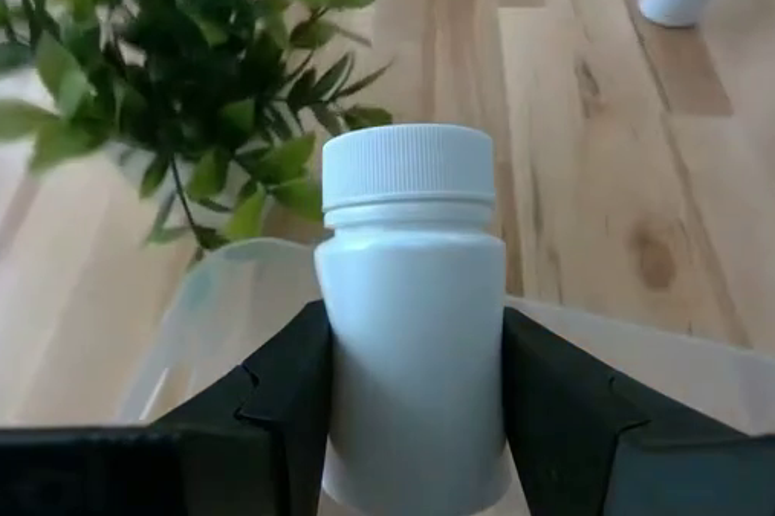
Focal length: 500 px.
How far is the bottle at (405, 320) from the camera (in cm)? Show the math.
Real size ≈ 3.3 cm
Opposite edges: (330, 321), (501, 319)
Apparent size = √((501 - 330)² + (321 - 319)²) = 171 px
Distance from the camera = focal length · real size / apparent size = 500 · 3.3 / 171 = 9.6 cm
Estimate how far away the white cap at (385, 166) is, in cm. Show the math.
Real size ≈ 3.3 cm
Opposite edges: (323, 169), (492, 161)
Apparent size = √((492 - 323)² + (169 - 161)²) = 169 px
Distance from the camera = focal length · real size / apparent size = 500 · 3.3 / 169 = 9.8 cm
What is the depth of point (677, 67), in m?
0.309
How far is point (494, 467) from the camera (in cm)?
9.3
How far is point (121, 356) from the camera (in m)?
0.228
